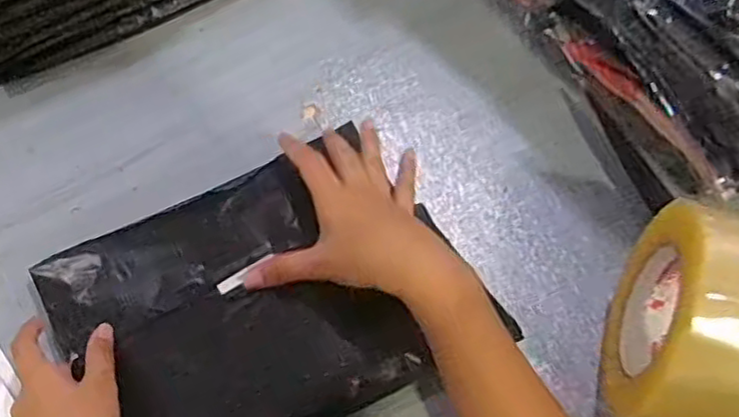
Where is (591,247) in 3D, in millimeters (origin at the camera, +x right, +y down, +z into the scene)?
(152, 31, 528)

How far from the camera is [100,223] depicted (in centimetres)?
49.2

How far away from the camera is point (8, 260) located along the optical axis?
47.1 cm

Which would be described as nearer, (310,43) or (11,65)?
(11,65)

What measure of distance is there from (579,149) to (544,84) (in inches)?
2.68

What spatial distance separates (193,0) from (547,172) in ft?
1.134

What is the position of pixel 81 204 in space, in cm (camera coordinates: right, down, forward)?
(-23.1, -0.4, 50.4)

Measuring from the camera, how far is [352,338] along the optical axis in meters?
0.438

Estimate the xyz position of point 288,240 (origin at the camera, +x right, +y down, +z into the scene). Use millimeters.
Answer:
(-58, 22, 461)

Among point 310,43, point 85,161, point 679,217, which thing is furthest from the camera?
point 310,43

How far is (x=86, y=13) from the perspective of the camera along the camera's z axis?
56.4 centimetres

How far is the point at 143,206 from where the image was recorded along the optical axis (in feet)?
1.650

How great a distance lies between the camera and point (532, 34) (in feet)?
2.078

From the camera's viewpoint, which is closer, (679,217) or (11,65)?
(679,217)

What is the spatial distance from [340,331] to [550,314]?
0.153 m

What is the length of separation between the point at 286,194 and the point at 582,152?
0.239 m

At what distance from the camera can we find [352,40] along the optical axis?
0.622 m

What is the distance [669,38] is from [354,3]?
264 millimetres

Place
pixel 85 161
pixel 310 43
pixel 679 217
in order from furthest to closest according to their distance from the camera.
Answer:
pixel 310 43 > pixel 85 161 > pixel 679 217

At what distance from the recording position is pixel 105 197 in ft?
1.673

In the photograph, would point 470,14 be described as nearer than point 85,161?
No

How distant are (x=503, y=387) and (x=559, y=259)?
0.507 ft

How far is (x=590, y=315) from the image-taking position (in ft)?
1.638
